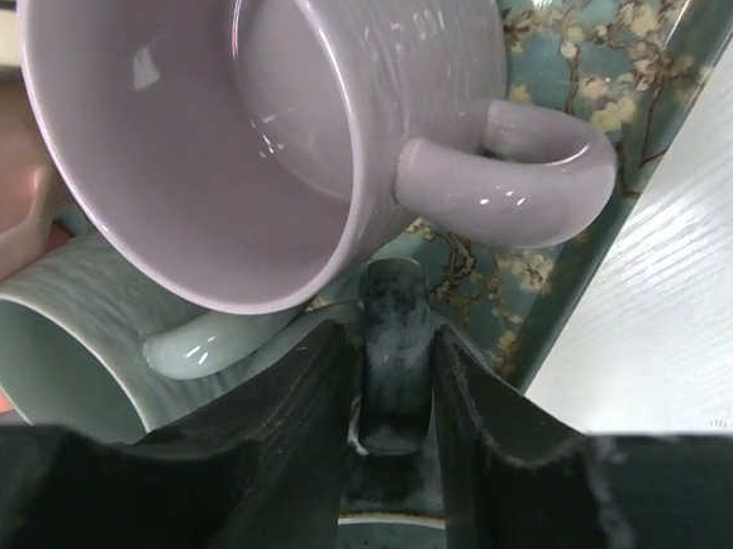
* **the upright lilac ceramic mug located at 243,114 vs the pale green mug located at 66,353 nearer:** The upright lilac ceramic mug
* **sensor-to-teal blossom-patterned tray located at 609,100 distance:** 0.154 m
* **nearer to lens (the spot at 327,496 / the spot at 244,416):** The spot at 244,416
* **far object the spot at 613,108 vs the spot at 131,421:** The spot at 131,421
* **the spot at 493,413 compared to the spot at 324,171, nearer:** The spot at 493,413
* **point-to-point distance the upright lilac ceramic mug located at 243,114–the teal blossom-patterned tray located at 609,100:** 0.124 m
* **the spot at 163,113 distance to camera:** 0.162 m
